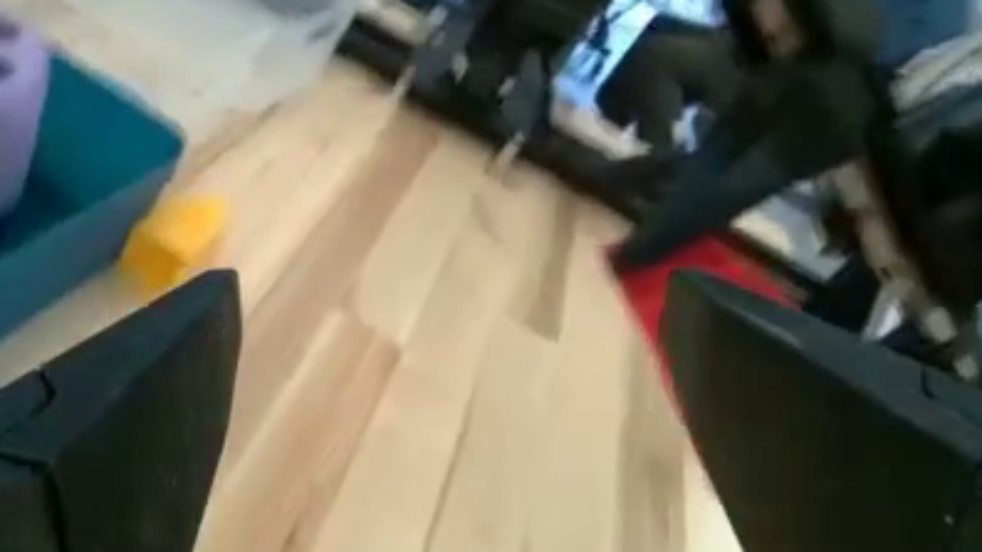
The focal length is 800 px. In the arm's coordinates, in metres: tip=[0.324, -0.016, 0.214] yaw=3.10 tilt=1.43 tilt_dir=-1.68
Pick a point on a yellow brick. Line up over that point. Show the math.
Yellow brick: pixel (174, 236)
Where the gripper would land: below the picture
Error right in the picture ≈ -0.040 m
Error up in the picture ≈ 0.236 m
Picture right, in the arm's axes = (cos(yaw), sin(yaw)) = (cos(3.10), sin(3.10)) = (-0.999, 0.042)
Picture up, in the arm's axes = (-sin(yaw), cos(yaw)) = (-0.042, -0.999)
Move = error right × picture right + error up × picture up = -0.040 × (-0.999, 0.042) + 0.236 × (-0.042, -0.999) = (0.030, -0.237) m
Target = tip + move = (0.324, -0.016) + (0.030, -0.237) = (0.354, -0.253) m
Distance to move = √(0.030² + (-0.237)²) = 0.239 m
Lined up to begin with (within 0.02 m)? 0.239 ≥ 0.02, so no
